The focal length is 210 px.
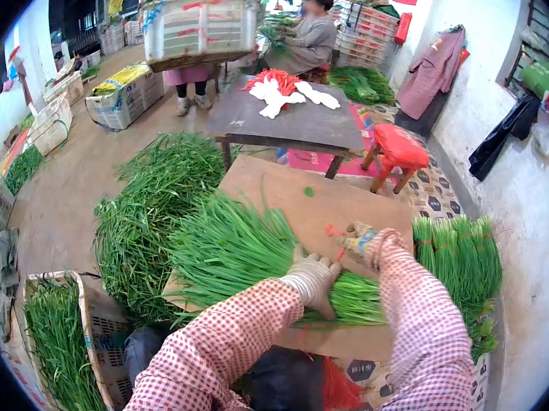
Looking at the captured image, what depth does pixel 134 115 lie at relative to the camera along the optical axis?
1338mm

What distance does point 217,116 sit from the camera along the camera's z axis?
76.9 cm

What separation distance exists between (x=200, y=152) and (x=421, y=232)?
1257mm

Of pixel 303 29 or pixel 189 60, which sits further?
pixel 303 29

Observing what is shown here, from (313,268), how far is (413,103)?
6.038ft

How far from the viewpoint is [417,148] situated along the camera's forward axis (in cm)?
86.7

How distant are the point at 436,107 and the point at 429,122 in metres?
0.17

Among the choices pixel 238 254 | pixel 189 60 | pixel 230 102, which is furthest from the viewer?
pixel 189 60

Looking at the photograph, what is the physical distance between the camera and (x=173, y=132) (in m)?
1.32

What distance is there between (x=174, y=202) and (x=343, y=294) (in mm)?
798

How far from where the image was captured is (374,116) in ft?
5.48

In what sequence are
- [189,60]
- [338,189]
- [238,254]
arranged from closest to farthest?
1. [238,254]
2. [338,189]
3. [189,60]

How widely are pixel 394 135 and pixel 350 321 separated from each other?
0.91 metres

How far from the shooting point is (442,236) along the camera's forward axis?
756 mm

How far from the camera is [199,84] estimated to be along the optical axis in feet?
4.70

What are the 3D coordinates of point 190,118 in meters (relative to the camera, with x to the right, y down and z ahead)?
(-0.656, -0.665, 1.442)

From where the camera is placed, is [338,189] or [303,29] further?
[303,29]

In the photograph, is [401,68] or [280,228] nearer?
[280,228]

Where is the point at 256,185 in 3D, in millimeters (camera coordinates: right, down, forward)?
(-51, -55, 592)

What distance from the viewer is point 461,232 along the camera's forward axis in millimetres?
797

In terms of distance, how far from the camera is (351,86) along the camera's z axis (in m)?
1.77

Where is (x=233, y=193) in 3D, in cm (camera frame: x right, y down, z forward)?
(-11.4, -3.4, 57.7)

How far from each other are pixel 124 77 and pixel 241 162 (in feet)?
4.86
